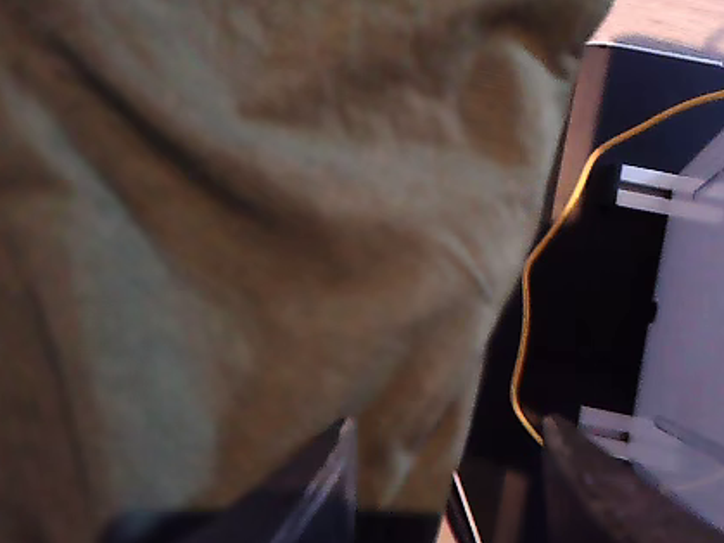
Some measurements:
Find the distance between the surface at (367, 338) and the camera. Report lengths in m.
Roughly 0.140 meters
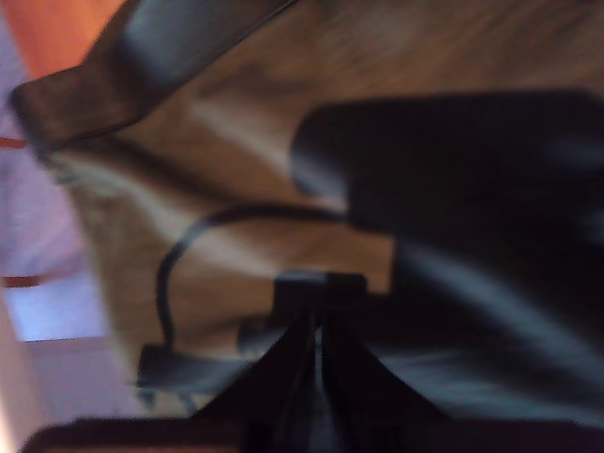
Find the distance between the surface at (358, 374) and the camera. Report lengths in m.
Roughly 0.093 meters
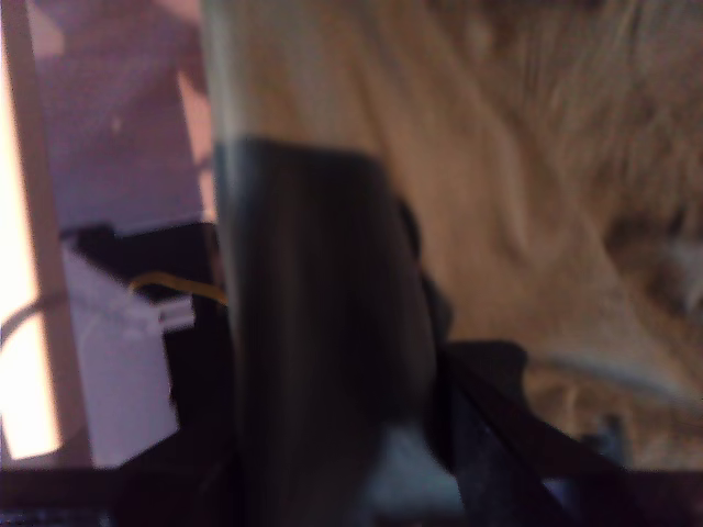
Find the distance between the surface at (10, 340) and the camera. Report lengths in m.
Roughly 0.142 meters
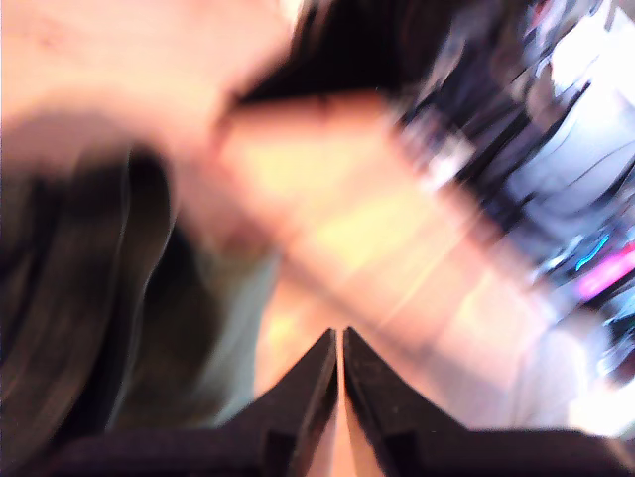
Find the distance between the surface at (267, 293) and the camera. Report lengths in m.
Roughly 0.297 meters
